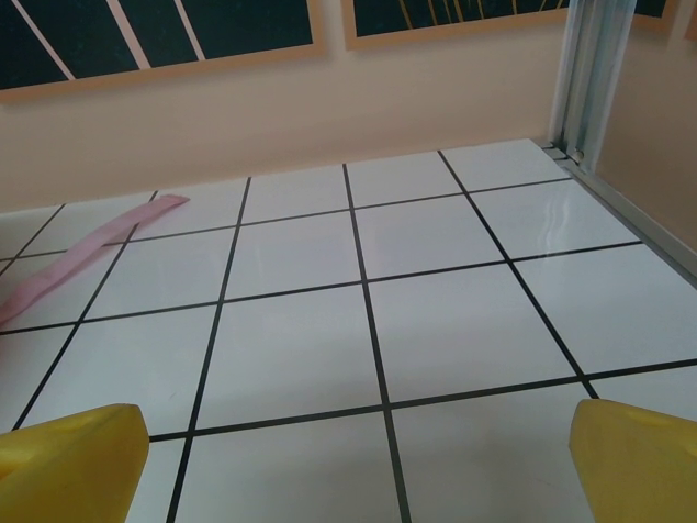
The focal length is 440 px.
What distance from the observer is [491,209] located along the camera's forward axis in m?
0.351

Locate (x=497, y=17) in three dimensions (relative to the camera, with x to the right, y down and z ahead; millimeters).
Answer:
(145, -237, 420)

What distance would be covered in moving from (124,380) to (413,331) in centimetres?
17.1

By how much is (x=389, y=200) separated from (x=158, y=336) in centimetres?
21.5

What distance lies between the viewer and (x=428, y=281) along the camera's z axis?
0.289 meters

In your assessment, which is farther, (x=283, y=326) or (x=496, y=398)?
(x=283, y=326)

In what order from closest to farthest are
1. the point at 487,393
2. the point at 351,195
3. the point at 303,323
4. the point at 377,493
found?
the point at 377,493 → the point at 487,393 → the point at 303,323 → the point at 351,195

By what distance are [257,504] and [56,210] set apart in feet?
1.327

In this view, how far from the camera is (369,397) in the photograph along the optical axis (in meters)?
0.222

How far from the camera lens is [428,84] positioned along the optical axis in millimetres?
448

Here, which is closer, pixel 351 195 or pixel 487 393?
pixel 487 393

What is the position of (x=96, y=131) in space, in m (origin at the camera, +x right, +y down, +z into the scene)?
(-0.259, -0.134, 0.443)

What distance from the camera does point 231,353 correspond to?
0.258 m

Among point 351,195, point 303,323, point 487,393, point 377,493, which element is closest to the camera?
point 377,493

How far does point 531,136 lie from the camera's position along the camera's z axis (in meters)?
0.492

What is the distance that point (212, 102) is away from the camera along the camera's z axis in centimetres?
43.8

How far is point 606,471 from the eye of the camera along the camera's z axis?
8.1 centimetres

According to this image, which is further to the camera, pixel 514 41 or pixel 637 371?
pixel 514 41

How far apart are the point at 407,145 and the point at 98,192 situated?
1.133ft

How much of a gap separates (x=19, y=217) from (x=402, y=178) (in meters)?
0.395

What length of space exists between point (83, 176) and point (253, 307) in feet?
1.015

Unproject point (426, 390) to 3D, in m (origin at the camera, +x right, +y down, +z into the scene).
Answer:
(0.040, 0.066, 0.221)

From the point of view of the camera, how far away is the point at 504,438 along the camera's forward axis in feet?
0.640
